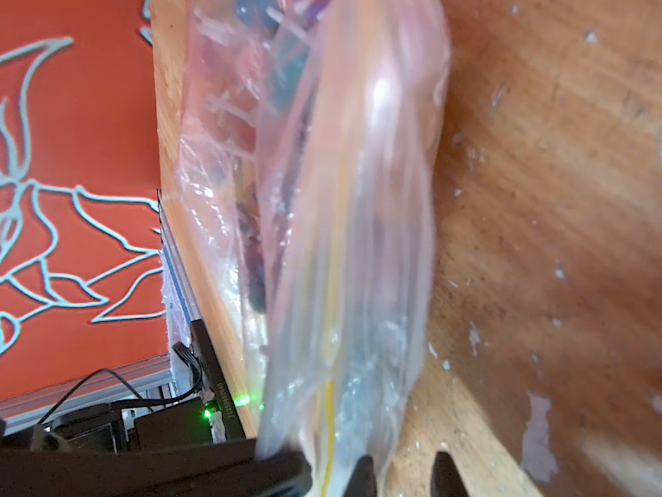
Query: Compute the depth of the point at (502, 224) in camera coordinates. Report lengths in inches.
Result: 3.4 in
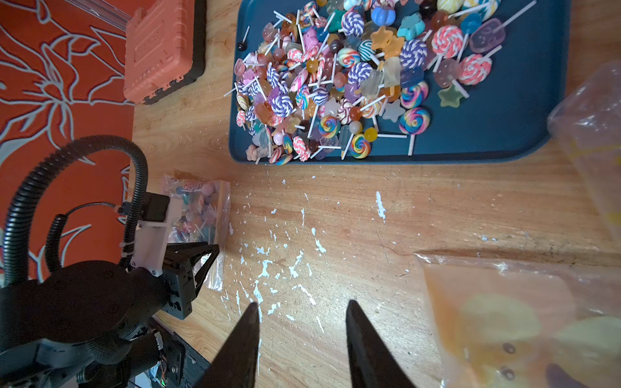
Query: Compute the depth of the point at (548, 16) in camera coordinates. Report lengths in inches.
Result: 6.7 in
